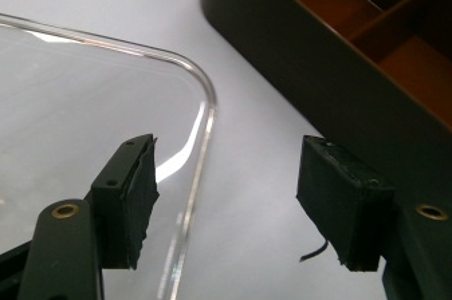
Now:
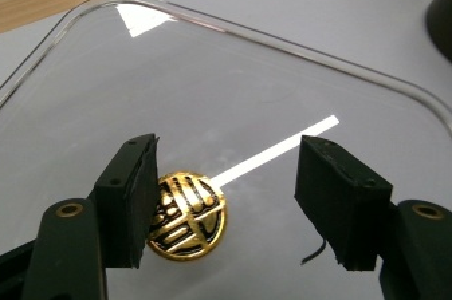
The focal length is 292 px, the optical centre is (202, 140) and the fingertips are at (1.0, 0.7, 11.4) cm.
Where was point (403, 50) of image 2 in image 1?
[175, 24]
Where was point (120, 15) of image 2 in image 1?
out of view
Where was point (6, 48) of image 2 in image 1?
out of view
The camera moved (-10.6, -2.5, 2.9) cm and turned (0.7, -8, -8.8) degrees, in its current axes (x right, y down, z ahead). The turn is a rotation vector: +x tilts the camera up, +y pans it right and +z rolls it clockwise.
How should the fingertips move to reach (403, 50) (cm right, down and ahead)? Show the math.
Match in image 1: (175, 24)
Lens distortion: small
Corrected for the turn = (175, 24) rotated by (-0.7, 8, 8.8) degrees = (233, 28)
Shift in x = 233 - 403 = -170 px
Pixels from centre = 233 - 202 = 31 px
Depth = (focal length × move right - pixels from centre × move ahead) / shift = (292 × (-10.6) - 31 × 2.9) / (-170) = (-3095.2 - 89.9) / (-170) = -3185.1 / (-170) = 18.7 cm
Right of the camera = (x - centre x) × depth / focal length = (403 - 202) × 18.7 / 292 = 12.9 cm
Down from the camera = (y - centre y) × depth / focal length = (50 - 140) × 18.7 / 292 = -5.8 cm
From the fingertips = (right, down, depth) - fingertips = (12.9, -5.8, 18.7) - (1.0, 0.7, 11.4) = (11.9, -6.5, 7.3) cm
Between the fingers? no
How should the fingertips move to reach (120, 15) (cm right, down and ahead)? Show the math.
Match in image 1: out of view, so can't triangulate
Depth by eye ≈ 19.5 cm
Right of the camera ≈ -5.6 cm
Down from the camera ≈ -8.5 cm
From the fingertips = (right, down, depth) - fingertips = (-5.6, -8.5, 19.5) - (1.0, 0.7, 11.4) = (-6.6, -9.2, 8.1) cm
Between the fingers? no
